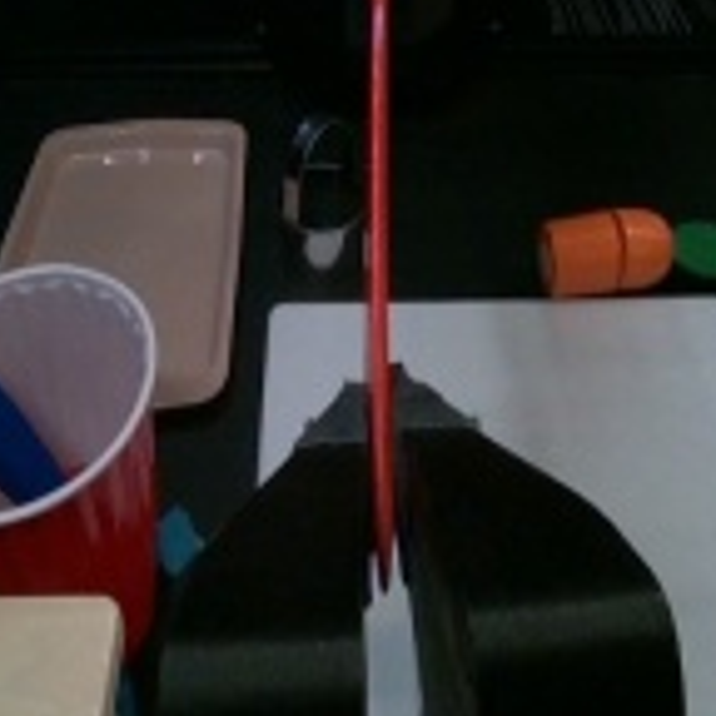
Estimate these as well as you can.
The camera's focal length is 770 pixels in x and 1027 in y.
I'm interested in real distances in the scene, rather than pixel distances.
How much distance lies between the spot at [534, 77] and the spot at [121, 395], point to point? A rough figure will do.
432 mm

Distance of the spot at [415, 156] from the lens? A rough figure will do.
555 mm

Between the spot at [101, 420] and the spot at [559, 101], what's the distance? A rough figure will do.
416 mm

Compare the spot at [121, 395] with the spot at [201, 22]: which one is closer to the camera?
The spot at [121, 395]

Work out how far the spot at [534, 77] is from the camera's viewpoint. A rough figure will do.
621 mm

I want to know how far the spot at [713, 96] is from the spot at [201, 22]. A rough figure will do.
435 mm

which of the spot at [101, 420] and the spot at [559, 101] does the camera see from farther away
The spot at [559, 101]

